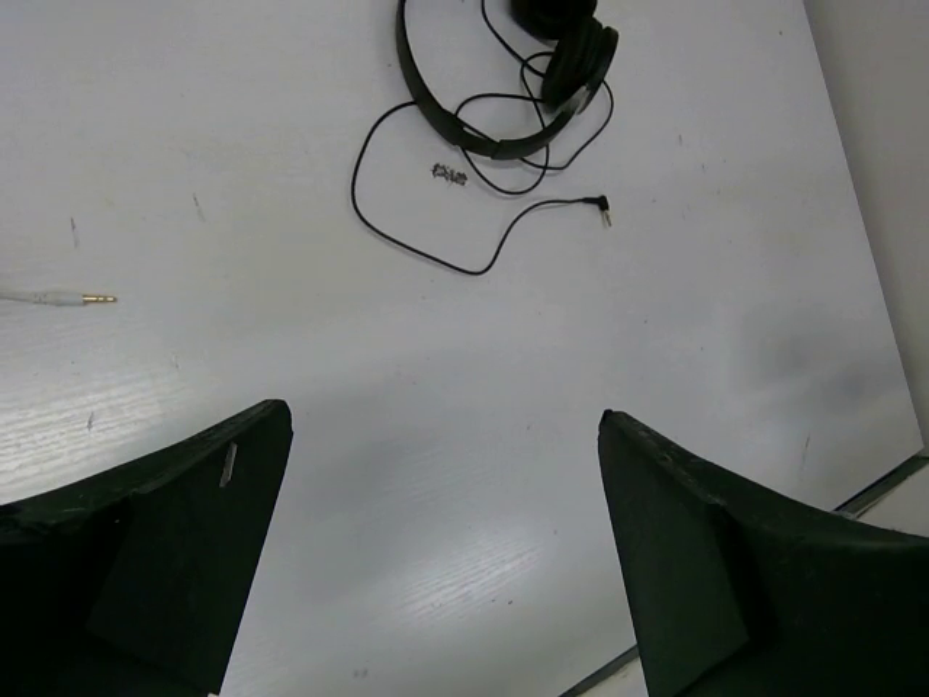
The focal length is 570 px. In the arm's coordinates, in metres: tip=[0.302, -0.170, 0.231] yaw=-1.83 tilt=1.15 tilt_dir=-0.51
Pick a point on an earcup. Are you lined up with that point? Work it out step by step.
Earcup: pixel (546, 21)
Going straight down, the gripper lands at: (280, 444)
Gap right in the image ≈ 0.173 m
Gap up in the image ≈ 0.337 m
Image right, in the arm's axes = (cos(yaw), sin(yaw)) = (cos(-1.83), sin(-1.83)) = (-0.256, -0.967)
Image up, in the arm's axes = (-sin(yaw), cos(yaw)) = (0.967, -0.256)
Move = gap right * image right + gap up * image up = 0.173 * (-0.256, -0.967) + 0.337 * (0.967, -0.256) = (0.282, -0.254) m
Target = tip + move = (0.302, -0.170) + (0.282, -0.254) = (0.584, -0.424) m
Length of the move = sqrt(0.282^2 + (-0.254)^2) = 0.380 m
Lined up (within 0.02 m)? 0.380 >= 0.02, so no
